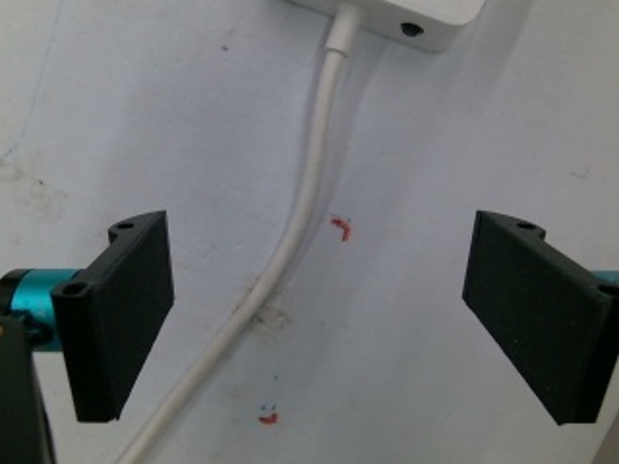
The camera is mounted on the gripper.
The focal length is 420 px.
(1) How far does the camera sit from the surface at <587, 437> in inches?
Solution: 7.7 inches.
(2) From the viewpoint of this shot, is the surface at <438, 377> under 10 inches away? Answer yes or no.
Solution: Yes.
(3) What's the depth of the surface at <602, 138> in this frame in inches?
Solution: 7.2 inches.
(4) What's the range from the camera to the surface at <74, 173> in inches?
Solution: 7.3 inches.
(5) distance the surface at <74, 173> and the surface at <594, 242>
(Unit: inches)
Solution: 9.1 inches.
(6) Distance, the surface at <438, 377> to the surface at <320, 149> in inches?
Solution: 4.5 inches.
(7) Next, the distance between the surface at <587, 437> and the surface at <337, 107>. (Unit: inches)
Solution: 7.2 inches.
